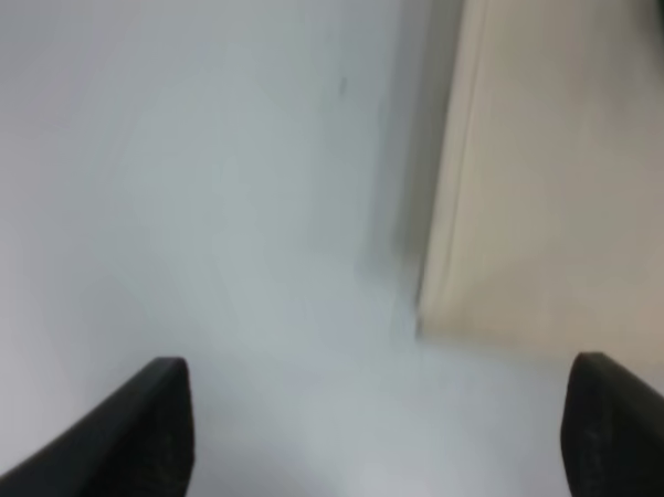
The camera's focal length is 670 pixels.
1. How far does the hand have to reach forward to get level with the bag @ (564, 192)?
The bag @ (564, 192) is 20.3cm ahead.
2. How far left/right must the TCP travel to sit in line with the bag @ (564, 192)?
About 9.6cm right.
